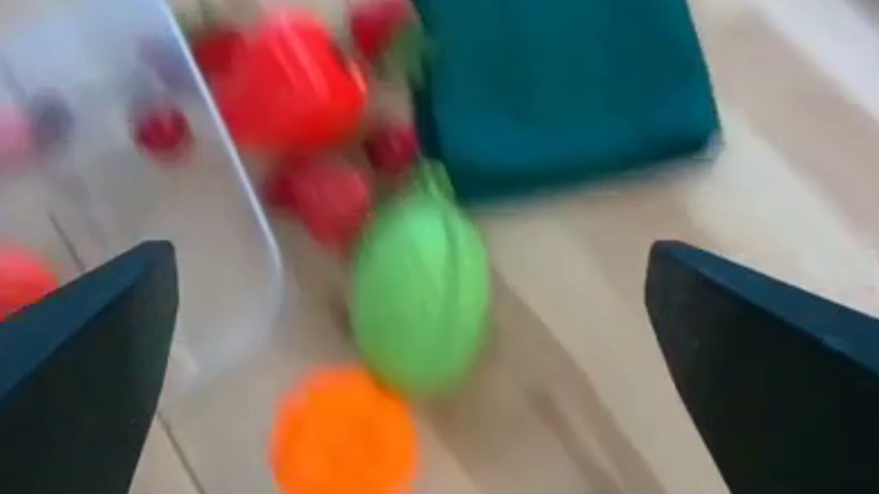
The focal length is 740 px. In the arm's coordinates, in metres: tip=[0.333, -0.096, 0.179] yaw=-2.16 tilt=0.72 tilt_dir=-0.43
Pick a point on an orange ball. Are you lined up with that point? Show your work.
Orange ball: at (345, 440)
Going straight down, the gripper lands at: (456, 356)
Gap right in the picture ≈ -0.038 m
Gap up in the picture ≈ -0.028 m
Picture right, in the arm's axes = (cos(yaw), sin(yaw)) = (cos(-2.16), sin(-2.16)) = (-0.556, -0.831)
Picture up, in the arm's axes = (-sin(yaw), cos(yaw)) = (0.831, -0.556)
Move = gap right × picture right + gap up × picture up = -0.038 × (-0.556, -0.831) + (-0.028) × (0.831, -0.556) = (-0.002, 0.047) m
Goal = tip + move = (0.333, -0.096) + (-0.002, 0.047) = (0.331, -0.049) m
Distance to move = √((-0.002)² + 0.047²) = 0.047 m
Lined up (within 0.02 m)? 0.047 ≥ 0.02, so no
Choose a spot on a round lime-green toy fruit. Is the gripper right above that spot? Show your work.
Round lime-green toy fruit: at (420, 263)
Going straight down, the gripper lands at: (456, 356)
Gap right in the picture ≈ -0.012 m
Gap up in the picture ≈ 0.030 m
Picture right, in the arm's axes = (cos(yaw), sin(yaw)) = (cos(-2.16), sin(-2.16)) = (-0.556, -0.831)
Picture up, in the arm's axes = (-sin(yaw), cos(yaw)) = (0.831, -0.556)
Move = gap right × picture right + gap up × picture up = -0.012 × (-0.556, -0.831) + 0.030 × (0.831, -0.556) = (0.032, -0.007) m
Goal = tip + move = (0.333, -0.096) + (0.032, -0.007) = (0.365, -0.103) m
Distance to move = √(0.032² + (-0.007)²) = 0.033 m
Lined up (within 0.02 m)? 0.033 ≥ 0.02, so no
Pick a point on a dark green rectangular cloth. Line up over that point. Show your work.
Dark green rectangular cloth: at (565, 100)
Going straight down, the gripper lands at: (456, 356)
Gap right in the picture ≈ 0.048 m
Gap up in the picture ≈ 0.104 m
Picture right, in the arm's axes = (cos(yaw), sin(yaw)) = (cos(-2.16), sin(-2.16)) = (-0.556, -0.831)
Picture up, in the arm's axes = (-sin(yaw), cos(yaw)) = (0.831, -0.556)
Move = gap right × picture right + gap up × picture up = 0.048 × (-0.556, -0.831) + 0.104 × (0.831, -0.556) = (0.060, -0.098) m
Goal = tip + move = (0.333, -0.096) + (0.060, -0.098) = (0.393, -0.194) m
Distance to move = √(0.060² + (-0.098)²) = 0.115 m
Lined up to begin with (within 0.02 m)? 0.115 ≥ 0.02, so no
